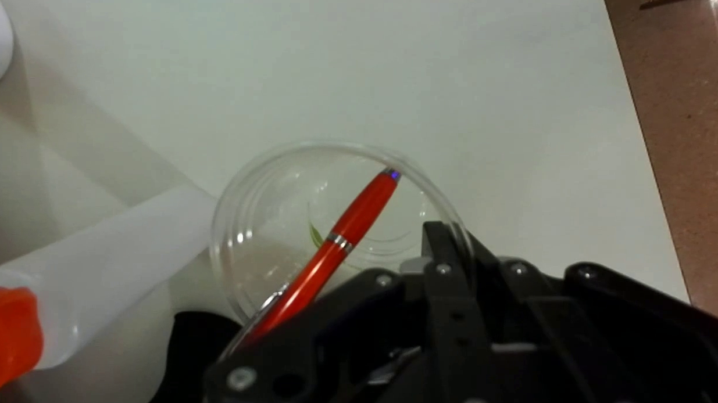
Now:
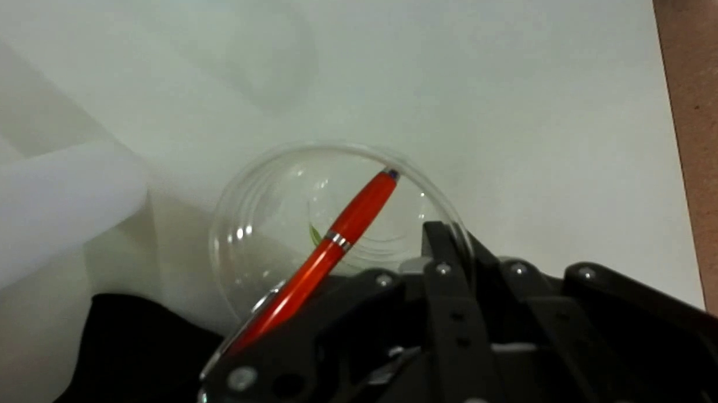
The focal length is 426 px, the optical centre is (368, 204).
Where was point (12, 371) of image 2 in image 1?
[103, 383]
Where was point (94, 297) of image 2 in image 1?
[176, 315]
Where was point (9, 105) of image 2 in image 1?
[110, 162]
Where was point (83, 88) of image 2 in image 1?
[170, 146]
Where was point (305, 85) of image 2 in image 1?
[348, 135]
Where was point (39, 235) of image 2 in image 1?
[162, 264]
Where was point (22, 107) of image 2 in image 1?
[120, 163]
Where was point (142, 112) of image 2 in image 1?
[217, 162]
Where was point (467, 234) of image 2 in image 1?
on the gripper
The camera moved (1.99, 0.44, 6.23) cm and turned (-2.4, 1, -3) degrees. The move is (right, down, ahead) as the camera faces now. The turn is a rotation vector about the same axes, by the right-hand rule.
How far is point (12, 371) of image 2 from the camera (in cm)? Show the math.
Match in image 1: (103, 383)
Lens distortion: small
Without the rotation = (103, 383) rotated by (2.4, -1, 3) degrees = (88, 350)
Parallax in x = 88 - 12 = 76 px
Pixels from centre = 88 - 368 = -280 px
Depth = (focal length × move right - pixels from centre × move ahead) / parallax = (426 × 1.99 - (-280) × 6.23) / 76 = (847.74 - (-1744.4)) / 76 = 2592.14 / 76 = 34.1 cm
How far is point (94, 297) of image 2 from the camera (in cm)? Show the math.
Match in image 1: (176, 315)
Lens distortion: small
Without the rotation = (176, 315) rotated by (2.4, -1, 3) degrees = (164, 287)
Parallax in x = 164 - 94 = 70 px
Pixels from centre = 164 - 368 = -204 px
Depth = (focal length × move right - pixels from centre × move ahead) / parallax = (426 × 1.99 - (-204) × 6.23) / 70 = (847.74 - (-1270.92)) / 70 = 2118.66 / 70 = 30.3 cm
